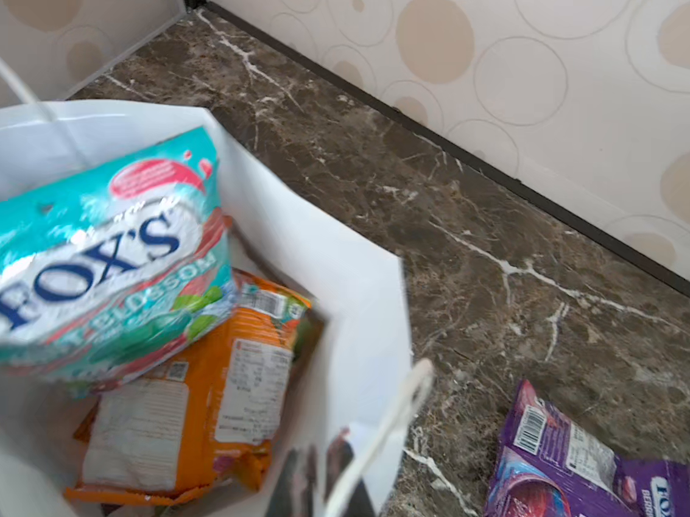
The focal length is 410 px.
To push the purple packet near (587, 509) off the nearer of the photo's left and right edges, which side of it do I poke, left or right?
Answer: Left
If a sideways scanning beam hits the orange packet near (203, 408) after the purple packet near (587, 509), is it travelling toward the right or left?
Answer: Left
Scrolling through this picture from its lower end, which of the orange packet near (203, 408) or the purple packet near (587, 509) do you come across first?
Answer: The purple packet
